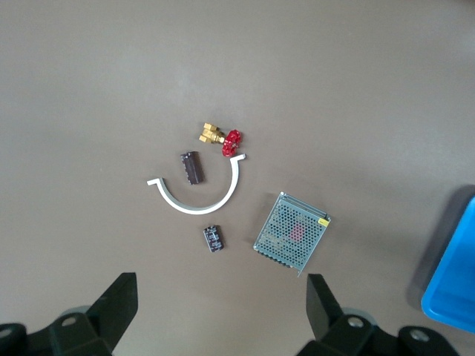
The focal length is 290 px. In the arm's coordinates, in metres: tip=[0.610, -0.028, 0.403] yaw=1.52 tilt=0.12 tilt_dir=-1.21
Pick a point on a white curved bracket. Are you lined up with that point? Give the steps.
White curved bracket: at (187, 209)
Going straight down, the gripper lands at: (257, 184)
Error right in the picture: about -0.139 m
Error up in the picture: about -0.047 m
Picture right, in the arm's axes = (cos(yaw), sin(yaw)) = (cos(1.52), sin(1.52)) = (0.051, 0.999)
Picture up, in the arm's axes = (-sin(yaw), cos(yaw)) = (-0.999, 0.051)
Move = error right * picture right + error up * picture up = -0.139 * (0.051, 0.999) + (-0.047) * (-0.999, 0.051) = (0.040, -0.141) m
Goal = tip + move = (0.610, -0.028) + (0.040, -0.141) = (0.650, -0.169) m
Length of the move = sqrt(0.040^2 + (-0.141)^2) = 0.147 m
Lined up (within 0.02 m)? 0.147 >= 0.02, so no
